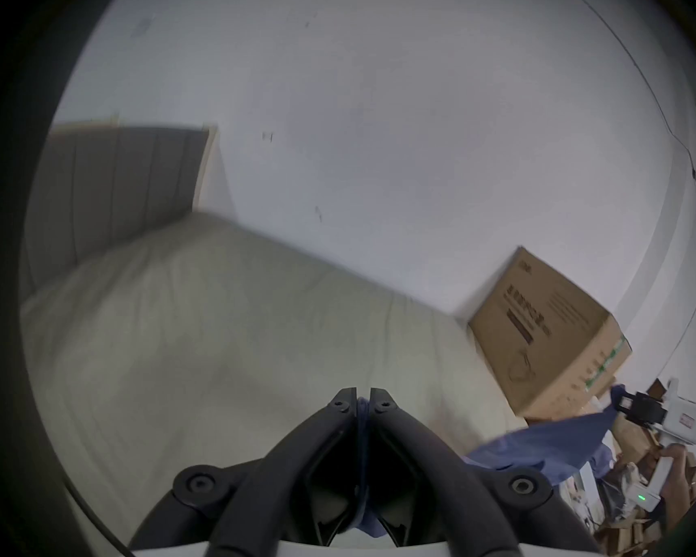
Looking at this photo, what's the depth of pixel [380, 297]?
approx. 93.1 centimetres
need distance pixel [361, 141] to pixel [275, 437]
approx. 95.1 centimetres
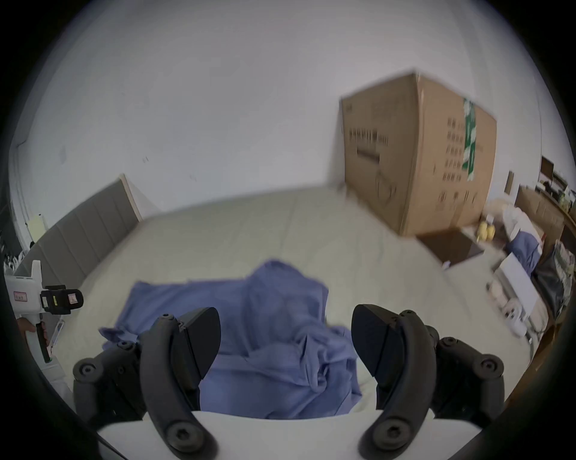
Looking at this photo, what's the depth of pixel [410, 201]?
approx. 41.1 centimetres
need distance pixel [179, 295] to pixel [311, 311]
approx. 34.7 centimetres
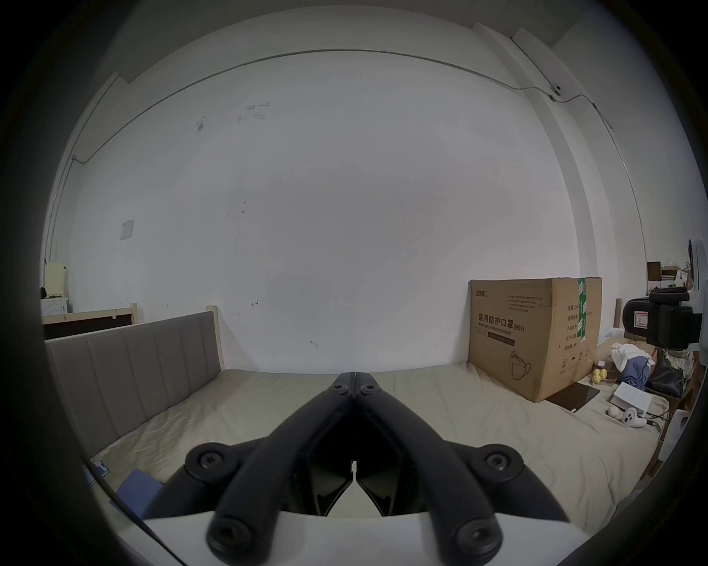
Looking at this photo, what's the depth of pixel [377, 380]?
approx. 96.9 centimetres
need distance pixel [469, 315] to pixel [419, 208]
approx. 71.0 centimetres
